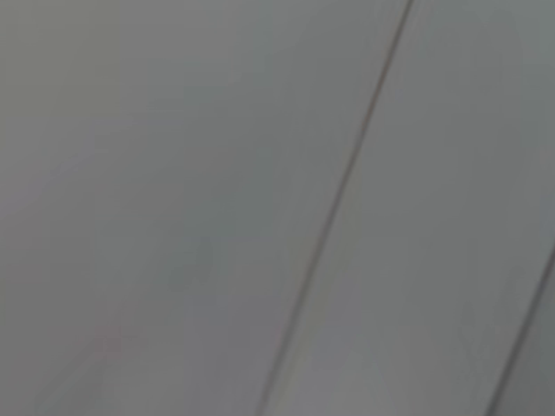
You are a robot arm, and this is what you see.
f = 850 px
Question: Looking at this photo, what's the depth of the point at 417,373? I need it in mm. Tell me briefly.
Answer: Seen from the camera, the point at 417,373 lies at a depth of 716 millimetres.

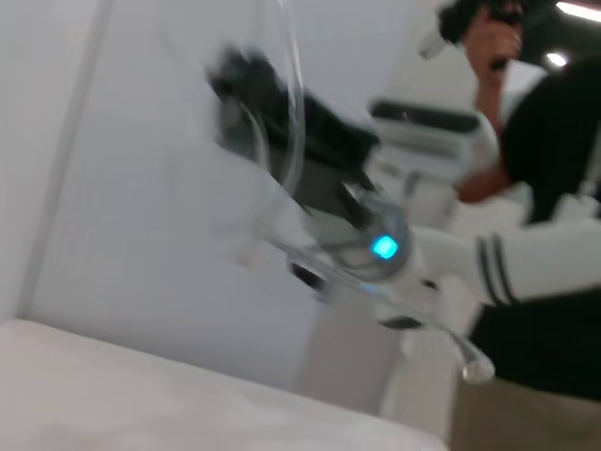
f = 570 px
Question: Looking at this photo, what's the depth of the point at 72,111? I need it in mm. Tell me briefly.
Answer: Seen from the camera, the point at 72,111 lies at a depth of 742 millimetres.

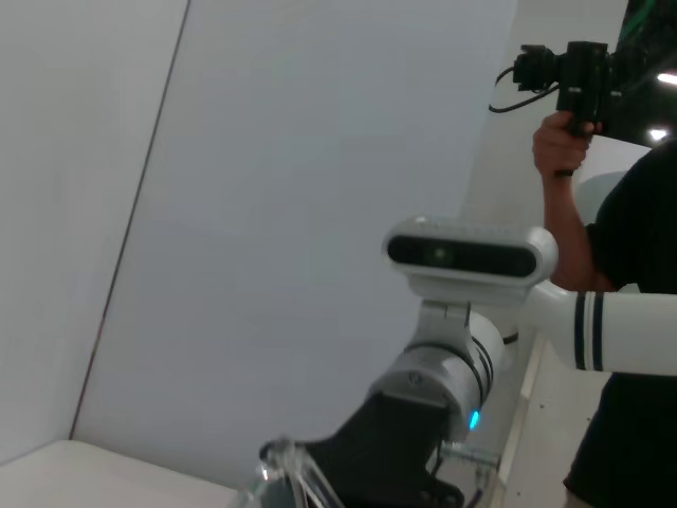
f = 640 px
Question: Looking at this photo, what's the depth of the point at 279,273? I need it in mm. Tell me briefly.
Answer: Seen from the camera, the point at 279,273 lies at a depth of 782 millimetres.

